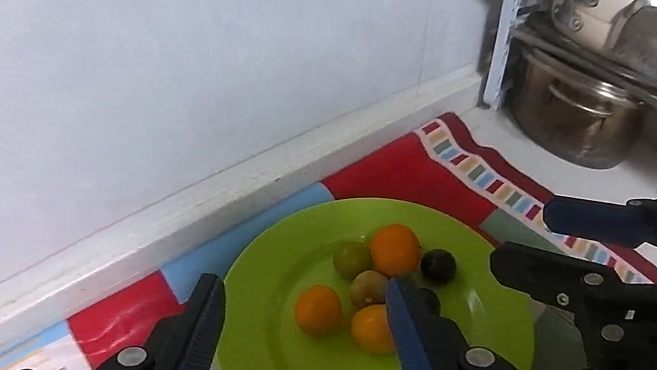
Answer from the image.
depth of the small orange fruit @ x=318, y=307 ... 238 millimetres
true width of the small orange fruit @ x=318, y=307 ... 30 millimetres
the green fruit @ x=350, y=258 distance to camera ... 271 millimetres
